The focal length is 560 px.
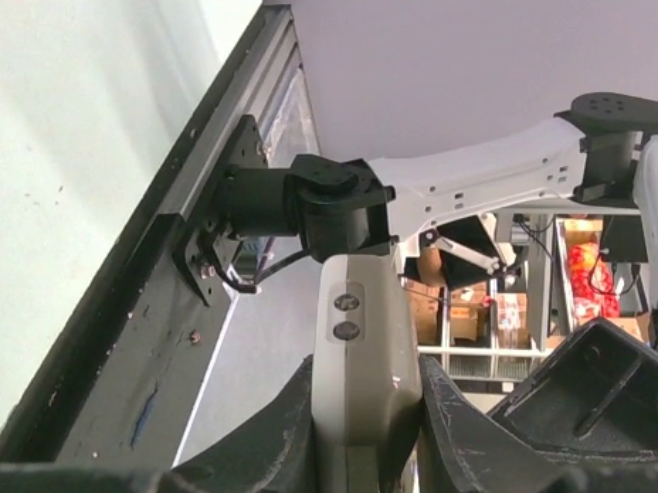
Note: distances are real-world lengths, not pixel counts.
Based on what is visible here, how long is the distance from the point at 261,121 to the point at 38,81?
31.6 cm

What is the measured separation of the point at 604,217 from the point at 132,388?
2.772ft

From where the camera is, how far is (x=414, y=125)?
2.554 ft

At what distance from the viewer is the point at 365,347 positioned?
0.110 meters

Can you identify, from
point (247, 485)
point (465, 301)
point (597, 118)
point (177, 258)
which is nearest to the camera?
point (247, 485)

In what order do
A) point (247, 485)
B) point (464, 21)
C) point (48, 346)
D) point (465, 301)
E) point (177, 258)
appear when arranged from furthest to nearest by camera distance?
1. point (465, 301)
2. point (464, 21)
3. point (177, 258)
4. point (48, 346)
5. point (247, 485)

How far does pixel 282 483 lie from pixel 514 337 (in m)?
4.405

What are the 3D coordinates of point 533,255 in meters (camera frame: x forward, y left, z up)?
(1.092, -0.416, -0.018)

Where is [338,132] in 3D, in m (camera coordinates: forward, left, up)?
(0.815, -0.015, 0.164)

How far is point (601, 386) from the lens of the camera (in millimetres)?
192

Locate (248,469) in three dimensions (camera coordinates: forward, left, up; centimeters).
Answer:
(7.2, 1.1, -2.9)

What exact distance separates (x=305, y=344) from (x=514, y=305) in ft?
11.939

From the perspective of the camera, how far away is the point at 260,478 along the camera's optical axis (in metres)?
0.068

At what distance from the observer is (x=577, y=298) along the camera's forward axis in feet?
13.744

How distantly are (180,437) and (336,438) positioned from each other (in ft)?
1.269

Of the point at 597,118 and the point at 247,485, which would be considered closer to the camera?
the point at 247,485

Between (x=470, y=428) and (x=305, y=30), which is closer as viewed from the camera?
(x=470, y=428)

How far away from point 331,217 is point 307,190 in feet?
0.103

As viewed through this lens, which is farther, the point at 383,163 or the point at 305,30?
the point at 305,30

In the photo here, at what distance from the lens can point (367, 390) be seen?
0.335 ft

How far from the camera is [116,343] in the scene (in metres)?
0.372

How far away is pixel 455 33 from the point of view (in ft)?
2.214

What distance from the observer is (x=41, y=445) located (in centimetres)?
31.6
